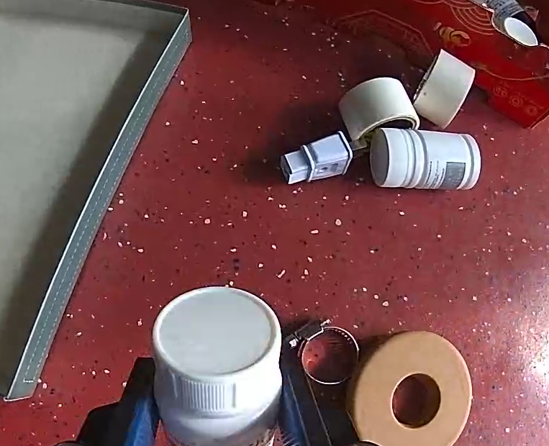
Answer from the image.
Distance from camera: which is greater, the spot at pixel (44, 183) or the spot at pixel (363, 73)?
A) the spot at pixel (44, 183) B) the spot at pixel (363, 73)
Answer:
B
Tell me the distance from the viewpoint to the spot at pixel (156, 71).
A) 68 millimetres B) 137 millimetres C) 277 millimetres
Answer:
C
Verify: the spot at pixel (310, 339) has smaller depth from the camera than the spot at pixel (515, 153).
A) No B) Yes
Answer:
B
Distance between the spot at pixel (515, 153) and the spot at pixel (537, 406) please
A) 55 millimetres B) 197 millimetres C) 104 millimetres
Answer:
B
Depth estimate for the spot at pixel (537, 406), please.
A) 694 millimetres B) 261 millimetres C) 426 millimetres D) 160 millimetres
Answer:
B
